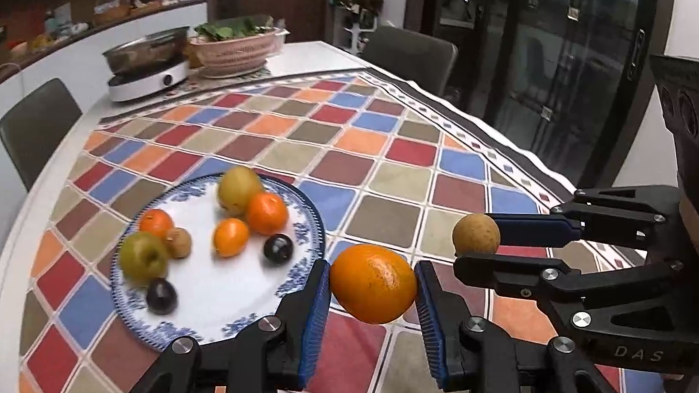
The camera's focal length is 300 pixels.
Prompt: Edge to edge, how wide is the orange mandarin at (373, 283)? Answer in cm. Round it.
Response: 3 centimetres, roughly.

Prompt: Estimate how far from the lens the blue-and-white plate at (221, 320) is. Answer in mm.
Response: That's 188 millimetres.

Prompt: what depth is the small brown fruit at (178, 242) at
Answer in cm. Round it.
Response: I'd estimate 22 centimetres.

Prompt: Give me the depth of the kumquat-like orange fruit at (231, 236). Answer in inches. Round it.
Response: Looks like 9 inches.

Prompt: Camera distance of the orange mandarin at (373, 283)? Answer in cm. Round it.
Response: I'd say 11 centimetres.

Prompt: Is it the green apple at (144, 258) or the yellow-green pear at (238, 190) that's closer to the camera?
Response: The green apple is in front.

